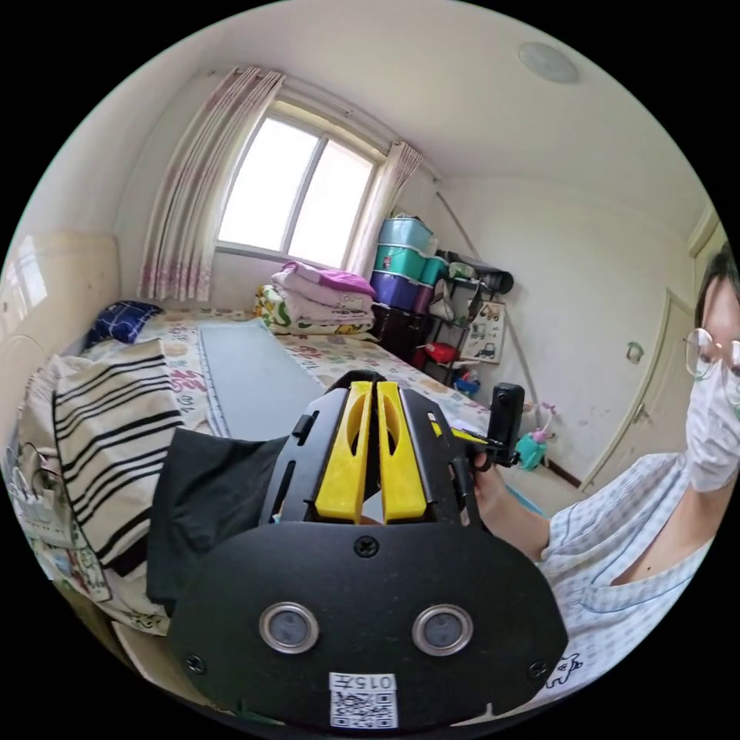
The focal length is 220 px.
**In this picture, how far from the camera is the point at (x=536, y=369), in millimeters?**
~2218 millimeters

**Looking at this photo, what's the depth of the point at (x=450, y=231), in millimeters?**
~2641 millimeters

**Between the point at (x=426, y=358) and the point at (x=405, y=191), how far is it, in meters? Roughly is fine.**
~2.38 meters

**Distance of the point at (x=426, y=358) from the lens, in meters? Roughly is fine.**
~2.71 meters

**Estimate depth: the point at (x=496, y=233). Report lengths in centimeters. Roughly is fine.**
~222 centimeters

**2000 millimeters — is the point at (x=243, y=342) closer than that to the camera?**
Yes

